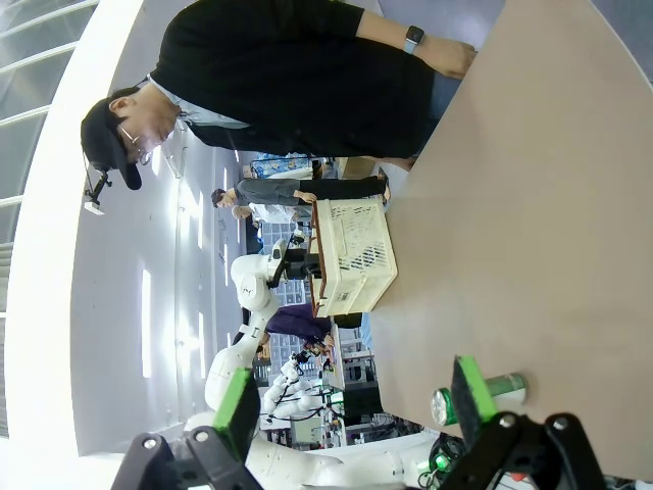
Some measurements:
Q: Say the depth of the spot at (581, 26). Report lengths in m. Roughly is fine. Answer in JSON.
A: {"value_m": 0.26}
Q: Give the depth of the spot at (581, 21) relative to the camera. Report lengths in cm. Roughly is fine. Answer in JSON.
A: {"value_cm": 26}
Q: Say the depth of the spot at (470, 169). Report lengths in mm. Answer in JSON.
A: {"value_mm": 579}
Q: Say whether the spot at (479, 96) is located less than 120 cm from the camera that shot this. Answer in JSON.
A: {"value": true}
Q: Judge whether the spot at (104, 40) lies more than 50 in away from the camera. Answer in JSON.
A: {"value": true}
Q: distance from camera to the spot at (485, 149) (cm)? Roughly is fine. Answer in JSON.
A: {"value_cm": 52}
